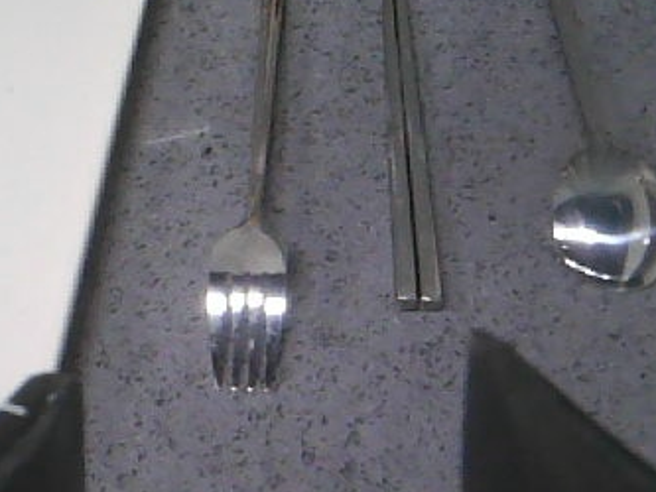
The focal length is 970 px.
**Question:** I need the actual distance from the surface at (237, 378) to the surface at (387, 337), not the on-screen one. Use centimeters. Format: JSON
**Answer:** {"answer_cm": 4.6}

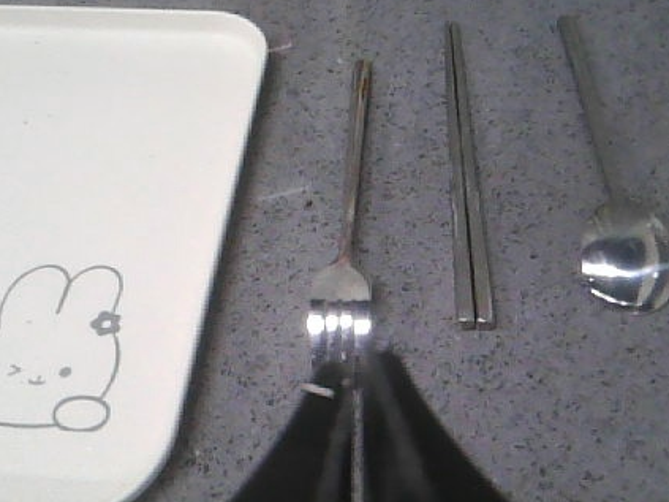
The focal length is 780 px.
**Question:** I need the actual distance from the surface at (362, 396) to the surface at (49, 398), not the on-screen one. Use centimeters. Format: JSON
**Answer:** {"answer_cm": 22.2}

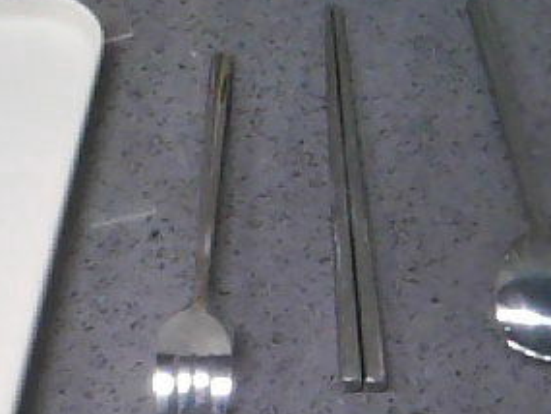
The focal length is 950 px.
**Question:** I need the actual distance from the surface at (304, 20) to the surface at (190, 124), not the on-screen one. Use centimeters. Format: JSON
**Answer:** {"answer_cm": 7.7}

